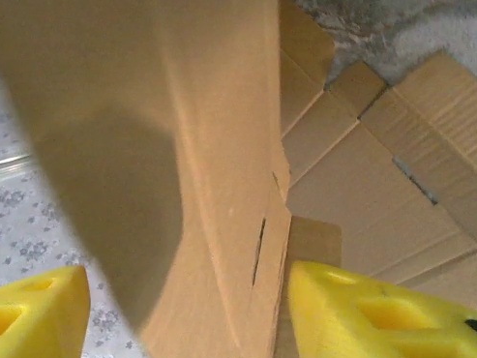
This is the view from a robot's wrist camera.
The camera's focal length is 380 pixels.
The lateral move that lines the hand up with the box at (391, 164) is 21.0 centimeters right.
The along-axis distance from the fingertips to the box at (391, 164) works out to 26.6 centimeters.
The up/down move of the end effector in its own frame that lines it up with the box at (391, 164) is 11.4 centimeters down.
